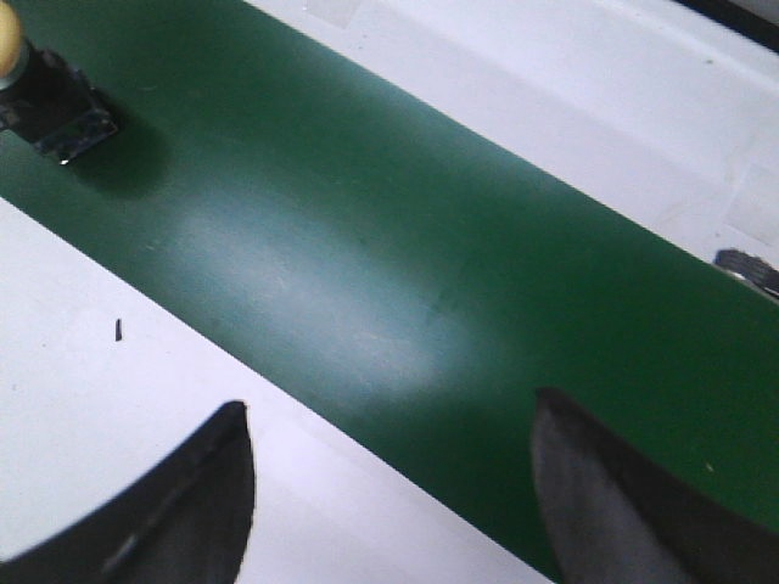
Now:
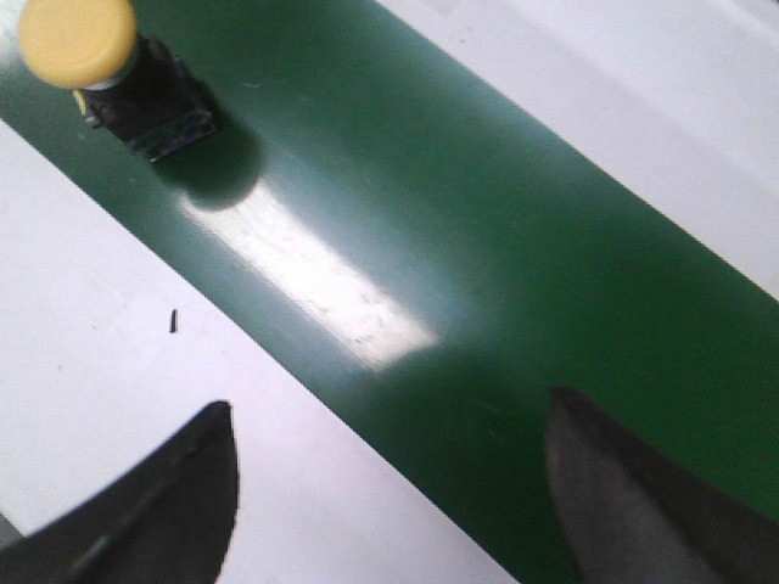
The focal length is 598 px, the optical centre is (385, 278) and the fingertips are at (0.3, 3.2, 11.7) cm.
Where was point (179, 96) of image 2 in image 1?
[73, 95]
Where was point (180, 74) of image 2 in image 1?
[75, 78]
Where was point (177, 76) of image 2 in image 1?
[71, 79]
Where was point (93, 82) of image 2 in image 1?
out of view
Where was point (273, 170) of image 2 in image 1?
[180, 165]
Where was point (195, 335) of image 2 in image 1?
[140, 340]
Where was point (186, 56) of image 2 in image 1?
[84, 67]
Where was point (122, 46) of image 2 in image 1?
[9, 49]
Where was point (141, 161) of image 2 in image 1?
[52, 163]
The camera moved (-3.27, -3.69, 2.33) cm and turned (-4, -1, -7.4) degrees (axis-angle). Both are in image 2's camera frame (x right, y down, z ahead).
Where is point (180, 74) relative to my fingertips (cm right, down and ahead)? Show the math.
Match in image 1: (75, 78)
Lens distortion: small
Without the rotation = (75, 78) rotated by (4, 1, 7.4) degrees = (111, -6)
Parallax in y = -6 - 74 = -80 px
Pixels from centre = -6 - 278 = -284 px
Depth = (focal length × move down - pixels from centre × move ahead) / parallax = (598 × (-3.69) - (-284) × 2.33) / (-80) = (-2206.62 - (-661.72)) / (-80) = -1544.9 / (-80) = 19.3 cm
Right of the camera = (x - centre x) × depth / focal length = (180 - 385) × 19.3 / 598 = -6.6 cm
Down from the camera = (y - centre y) × depth / focal length = (74 - 278) × 19.3 / 598 = -6.6 cm
Offset = (right, down, depth) - fingertips = (-6.6, -6.6, 19.3) - (0.3, 3.2, 11.7) = (-6.9, -9.8, 7.6) cm
Between the fingers? no
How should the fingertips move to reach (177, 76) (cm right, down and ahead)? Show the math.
Match in image 1: (71, 79)
Lens distortion: small
Without the rotation = (71, 79) rotated by (4, 1, 7.4) degrees = (107, -6)
Parallax in y = -6 - 76 = -82 px
Pixels from centre = -6 - 278 = -284 px
Depth = (focal length × move down - pixels from centre × move ahead) / parallax = (598 × (-3.69) - (-284) × 2.33) / (-82) = (-2206.62 - (-661.72)) / (-82) = -1544.9 / (-82) = 18.8 cm
Right of the camera = (x - centre x) × depth / focal length = (177 - 385) × 18.8 / 598 = -6.5 cm
Down from the camera = (y - centre y) × depth / focal length = (76 - 278) × 18.8 / 598 = -6.4 cm
Offset = (right, down, depth) - fingertips = (-6.5, -6.4, 18.8) - (0.3, 3.2, 11.7) = (-6.8, -9.6, 7.1) cm
Between the fingers? no
